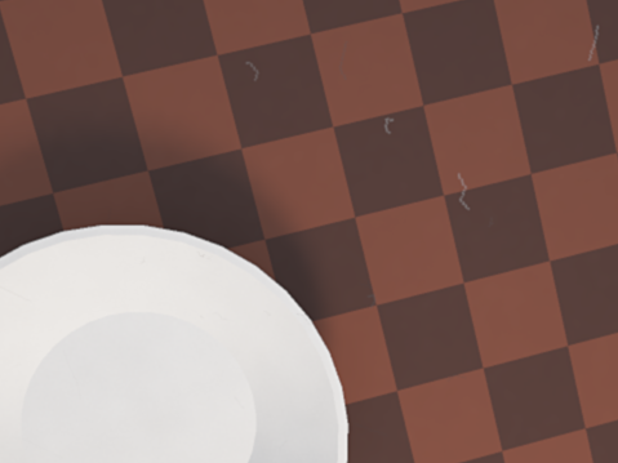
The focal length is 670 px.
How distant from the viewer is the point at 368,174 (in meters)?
0.237

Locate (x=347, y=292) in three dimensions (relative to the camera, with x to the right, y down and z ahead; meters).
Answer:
(0.014, 0.022, 0.242)

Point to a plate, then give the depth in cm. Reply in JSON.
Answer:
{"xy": [119, 388], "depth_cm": 24.2}

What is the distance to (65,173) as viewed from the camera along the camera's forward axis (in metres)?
0.239

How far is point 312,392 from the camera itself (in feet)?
0.750

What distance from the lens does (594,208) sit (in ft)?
0.780

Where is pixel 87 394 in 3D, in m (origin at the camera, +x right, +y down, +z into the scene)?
(-0.076, 0.056, 0.243)

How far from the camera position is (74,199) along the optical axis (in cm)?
24.0

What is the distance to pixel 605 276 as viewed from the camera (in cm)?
24.0

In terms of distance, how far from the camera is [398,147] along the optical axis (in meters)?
0.236

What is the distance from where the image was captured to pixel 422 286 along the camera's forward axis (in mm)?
242
